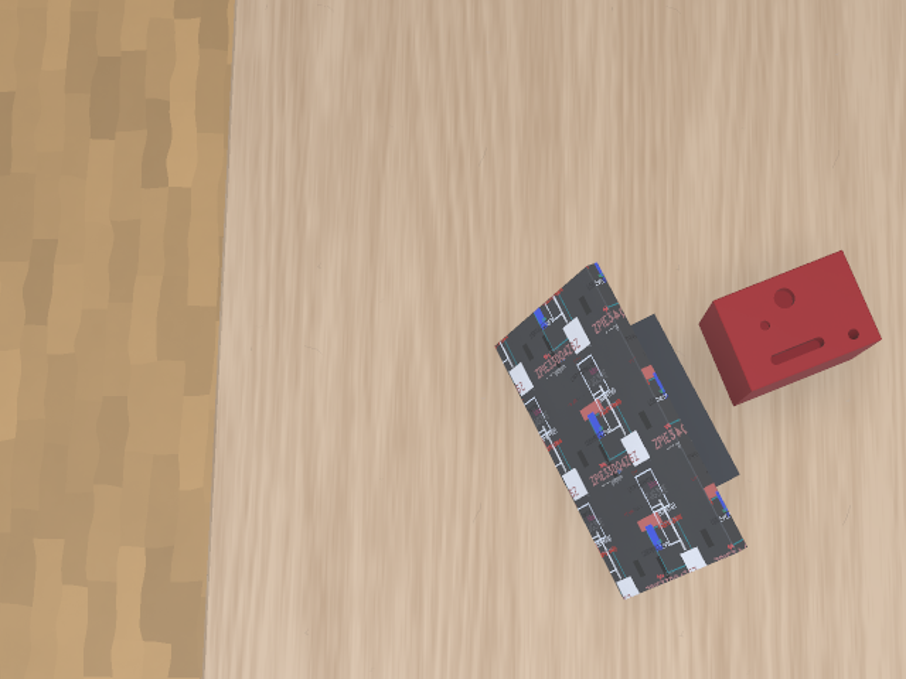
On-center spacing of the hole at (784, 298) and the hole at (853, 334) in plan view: 4.3 cm
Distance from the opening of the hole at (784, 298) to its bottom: 0.7 cm
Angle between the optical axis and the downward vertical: 10°
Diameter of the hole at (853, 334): 0.6 cm
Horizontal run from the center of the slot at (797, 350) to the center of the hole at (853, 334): 3.3 cm
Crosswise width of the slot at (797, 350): 0.6 cm
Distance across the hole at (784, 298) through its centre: 1.2 cm
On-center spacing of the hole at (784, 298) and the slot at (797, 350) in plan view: 3.1 cm
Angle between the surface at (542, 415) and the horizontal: 59°
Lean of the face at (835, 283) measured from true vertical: 90°
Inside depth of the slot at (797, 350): 1.2 cm
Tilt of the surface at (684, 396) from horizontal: 0°
